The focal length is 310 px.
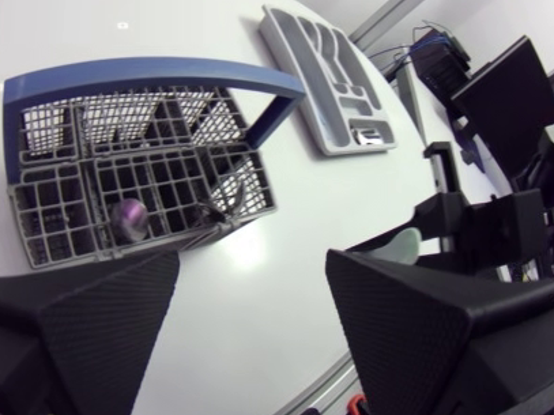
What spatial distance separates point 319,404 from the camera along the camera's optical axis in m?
0.327

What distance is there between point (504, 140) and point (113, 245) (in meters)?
1.547

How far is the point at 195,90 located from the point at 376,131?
53.8 cm

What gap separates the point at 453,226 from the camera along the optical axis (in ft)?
0.666

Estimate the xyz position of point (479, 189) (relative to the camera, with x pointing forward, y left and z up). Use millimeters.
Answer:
(1178, -920, 57)

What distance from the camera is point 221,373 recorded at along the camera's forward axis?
12.35 inches

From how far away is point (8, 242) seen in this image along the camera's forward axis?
223 mm

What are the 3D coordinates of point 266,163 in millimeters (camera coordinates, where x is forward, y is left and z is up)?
(466, 16, 66)

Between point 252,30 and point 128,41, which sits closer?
point 128,41

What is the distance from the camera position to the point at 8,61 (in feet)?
0.854

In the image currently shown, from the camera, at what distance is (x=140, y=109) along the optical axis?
0.240 metres

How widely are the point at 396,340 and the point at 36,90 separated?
0.553ft

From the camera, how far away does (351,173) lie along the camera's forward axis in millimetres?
590

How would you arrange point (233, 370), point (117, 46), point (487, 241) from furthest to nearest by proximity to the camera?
1. point (117, 46)
2. point (233, 370)
3. point (487, 241)

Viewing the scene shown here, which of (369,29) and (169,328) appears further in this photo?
(369,29)

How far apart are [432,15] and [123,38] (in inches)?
65.27

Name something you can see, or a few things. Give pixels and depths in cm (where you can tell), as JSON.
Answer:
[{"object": "drawer organizer", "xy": [336, 67], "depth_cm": 69.4}, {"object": "cutlery basket", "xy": [48, 215]}]

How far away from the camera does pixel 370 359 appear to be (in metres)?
0.081
